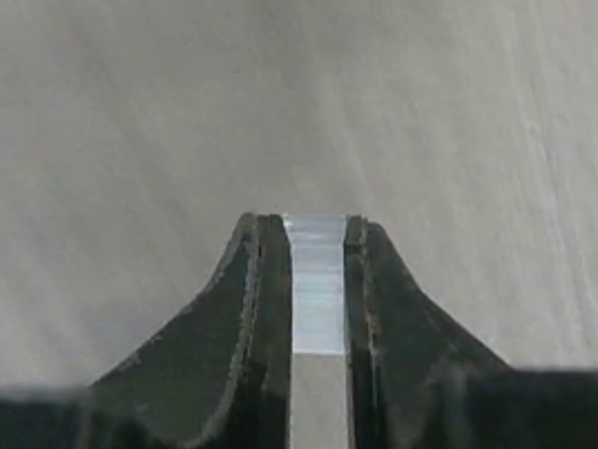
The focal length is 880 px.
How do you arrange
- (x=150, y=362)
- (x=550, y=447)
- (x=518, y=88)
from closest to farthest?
(x=550, y=447), (x=150, y=362), (x=518, y=88)

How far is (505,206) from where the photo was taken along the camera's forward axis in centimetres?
19.5

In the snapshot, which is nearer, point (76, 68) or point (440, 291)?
point (76, 68)

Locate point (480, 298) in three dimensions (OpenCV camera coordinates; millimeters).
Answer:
(44, 17, 211)

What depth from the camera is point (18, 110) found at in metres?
0.194

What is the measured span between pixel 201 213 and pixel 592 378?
174mm

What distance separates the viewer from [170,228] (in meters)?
0.209

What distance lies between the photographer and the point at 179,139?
19.4 centimetres

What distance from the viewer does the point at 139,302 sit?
224 mm

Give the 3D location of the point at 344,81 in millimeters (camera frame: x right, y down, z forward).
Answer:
(10, -30, 181)

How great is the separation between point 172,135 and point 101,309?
0.058 meters

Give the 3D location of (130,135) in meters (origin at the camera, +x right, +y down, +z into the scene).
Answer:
(-0.037, -0.020, 0.194)

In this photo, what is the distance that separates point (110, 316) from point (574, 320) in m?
0.115

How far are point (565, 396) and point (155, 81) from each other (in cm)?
16.1

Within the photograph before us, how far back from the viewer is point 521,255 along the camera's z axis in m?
0.203

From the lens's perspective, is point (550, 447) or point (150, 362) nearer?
point (550, 447)

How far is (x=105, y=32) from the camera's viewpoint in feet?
0.591

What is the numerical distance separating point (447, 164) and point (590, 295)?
0.051 meters

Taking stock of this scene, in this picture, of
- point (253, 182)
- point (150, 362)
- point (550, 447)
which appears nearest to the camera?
point (550, 447)

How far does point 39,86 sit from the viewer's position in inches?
7.46

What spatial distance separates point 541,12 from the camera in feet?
0.547

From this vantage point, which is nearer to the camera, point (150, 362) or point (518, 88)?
point (150, 362)
